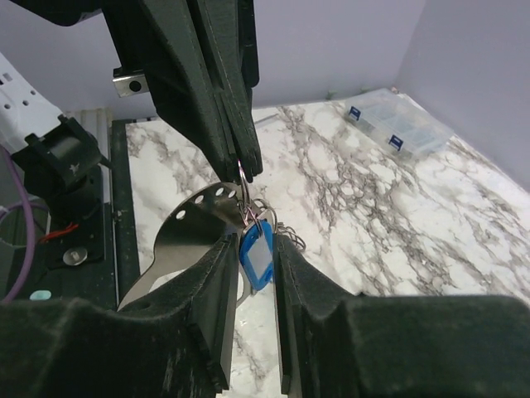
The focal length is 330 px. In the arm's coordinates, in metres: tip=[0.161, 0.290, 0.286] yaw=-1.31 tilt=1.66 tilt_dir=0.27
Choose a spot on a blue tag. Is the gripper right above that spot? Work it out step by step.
Blue tag: at (252, 240)
Spot straight below the gripper: (254, 243)
Gap right in the image ≈ -0.001 m
Gap up in the image ≈ -0.002 m
Image right, in the arm's axes = (cos(yaw), sin(yaw)) = (cos(-1.31), sin(-1.31)) = (0.258, -0.966)
Image up, in the arm's axes = (-sin(yaw), cos(yaw)) = (0.966, 0.258)
Move = gap right * image right + gap up * image up = -0.001 * (0.258, -0.966) + (-0.002) * (0.966, 0.258) = (-0.002, 0.000) m
Target = tip + move = (0.161, 0.290) + (-0.002, 0.000) = (0.159, 0.290) m
Distance to move = sqrt((-0.002)^2 + 0.000^2) = 0.002 m
Lined up (within 0.02 m)? 0.002 < 0.02, so yes
